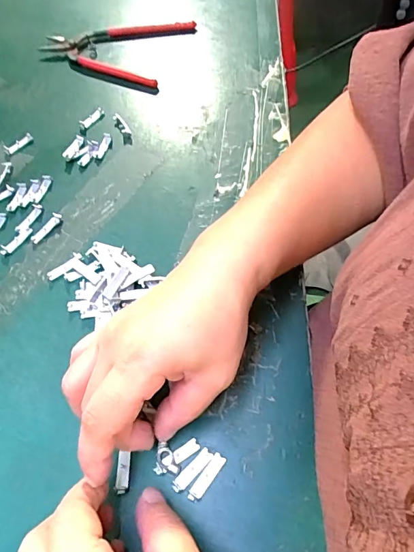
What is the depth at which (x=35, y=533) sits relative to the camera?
19.5cm

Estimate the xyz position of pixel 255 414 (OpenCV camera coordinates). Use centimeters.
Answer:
(3.0, 8.6, 25.9)

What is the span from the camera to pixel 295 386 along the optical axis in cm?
26.5

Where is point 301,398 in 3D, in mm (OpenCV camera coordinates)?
(59, 77, 262)

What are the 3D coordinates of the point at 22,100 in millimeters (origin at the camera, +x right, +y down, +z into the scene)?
(-189, -180, 426)

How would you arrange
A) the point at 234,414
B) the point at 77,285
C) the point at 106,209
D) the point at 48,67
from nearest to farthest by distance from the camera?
the point at 234,414
the point at 77,285
the point at 106,209
the point at 48,67

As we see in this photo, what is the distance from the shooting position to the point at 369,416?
0.169 metres

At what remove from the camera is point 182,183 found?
0.357 meters

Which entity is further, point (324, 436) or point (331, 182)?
point (331, 182)

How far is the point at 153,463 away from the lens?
248 millimetres

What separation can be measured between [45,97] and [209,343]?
0.345 m

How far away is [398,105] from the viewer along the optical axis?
0.836 feet

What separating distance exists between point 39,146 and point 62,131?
27mm

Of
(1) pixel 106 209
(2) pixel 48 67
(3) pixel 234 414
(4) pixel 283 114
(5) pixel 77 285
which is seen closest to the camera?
(3) pixel 234 414

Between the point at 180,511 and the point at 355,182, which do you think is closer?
the point at 180,511

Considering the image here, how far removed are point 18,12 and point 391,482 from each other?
0.589 meters

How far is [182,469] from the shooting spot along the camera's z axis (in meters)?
0.243

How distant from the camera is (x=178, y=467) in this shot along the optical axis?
24.4 cm

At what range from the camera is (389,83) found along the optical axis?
259 millimetres

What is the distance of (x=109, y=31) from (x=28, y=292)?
31.5 cm

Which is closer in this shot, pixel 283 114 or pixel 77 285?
pixel 77 285

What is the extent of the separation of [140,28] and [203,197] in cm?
24.7

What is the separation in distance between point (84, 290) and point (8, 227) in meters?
0.095
